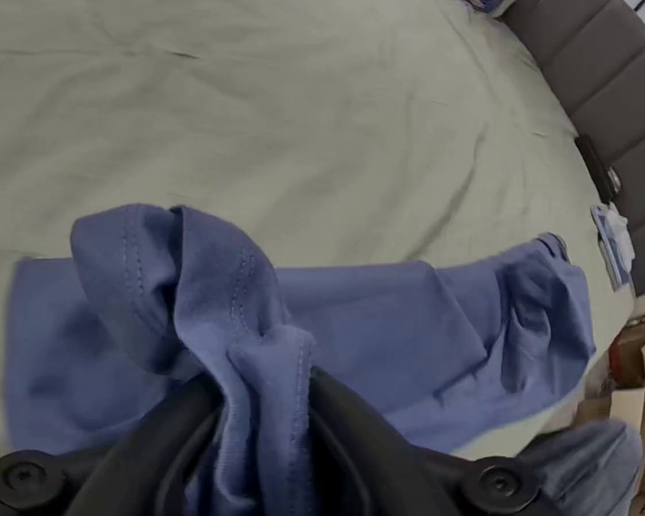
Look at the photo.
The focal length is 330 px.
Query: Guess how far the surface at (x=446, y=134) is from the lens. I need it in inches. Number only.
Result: 12.8
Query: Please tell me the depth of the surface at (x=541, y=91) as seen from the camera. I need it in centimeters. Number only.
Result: 62.2
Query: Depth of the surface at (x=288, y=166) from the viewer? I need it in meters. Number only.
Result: 0.218
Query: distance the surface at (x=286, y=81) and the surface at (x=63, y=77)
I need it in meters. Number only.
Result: 0.181
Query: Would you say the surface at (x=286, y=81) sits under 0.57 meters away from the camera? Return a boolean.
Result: True
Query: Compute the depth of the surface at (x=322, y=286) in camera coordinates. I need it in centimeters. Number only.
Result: 18.1
